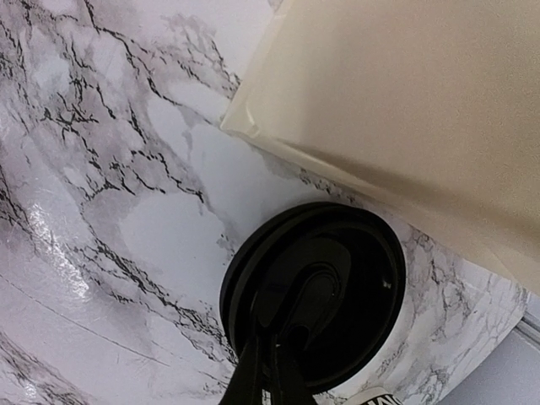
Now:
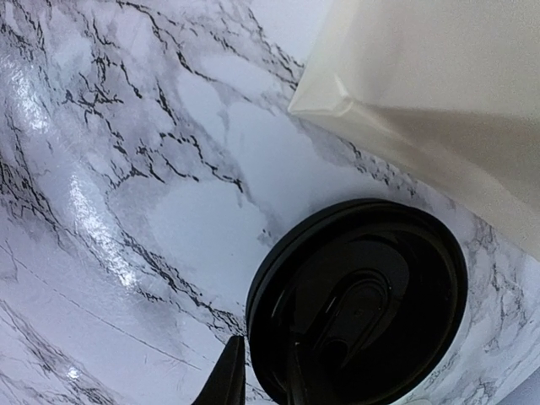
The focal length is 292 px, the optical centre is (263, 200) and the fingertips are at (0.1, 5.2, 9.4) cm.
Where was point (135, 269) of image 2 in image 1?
[108, 274]
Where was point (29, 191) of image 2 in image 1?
[6, 203]
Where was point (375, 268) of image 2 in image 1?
[326, 261]
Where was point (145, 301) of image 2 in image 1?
[117, 303]
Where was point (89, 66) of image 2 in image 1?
[66, 86]
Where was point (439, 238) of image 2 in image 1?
[380, 234]
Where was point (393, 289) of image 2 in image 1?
[342, 278]
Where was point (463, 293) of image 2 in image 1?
[403, 279]
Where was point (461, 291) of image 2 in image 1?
[401, 278]
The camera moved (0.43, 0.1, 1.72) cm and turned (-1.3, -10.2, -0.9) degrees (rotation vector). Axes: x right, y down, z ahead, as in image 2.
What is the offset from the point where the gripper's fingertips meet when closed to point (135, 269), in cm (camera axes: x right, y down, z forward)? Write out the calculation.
Match in image 1: (108, 274)
Lens distortion: too large to triangulate
Depth ≈ 11.5 cm
Right of the camera ≈ -5.5 cm
Down from the camera ≈ 3.0 cm
From the fingertips = (right, down, depth) − fingertips = (-5.5, 3.0, 11.5) − (0.1, 5.2, 9.4) = (-5.6, -2.2, 2.1) cm
If I closed now, would that point be between the fingertips? no
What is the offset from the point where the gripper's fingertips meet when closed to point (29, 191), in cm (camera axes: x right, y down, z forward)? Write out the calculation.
Match in image 1: (6, 203)
Lens distortion: too large to triangulate
Depth ≈ 9.9 cm
Right of the camera ≈ -10.2 cm
Down from the camera ≈ -0.4 cm
From the fingertips = (right, down, depth) − fingertips = (-10.2, -0.4, 9.9) − (0.1, 5.2, 9.4) = (-10.3, -5.6, 0.5) cm
If I closed now, would that point be between the fingertips? no
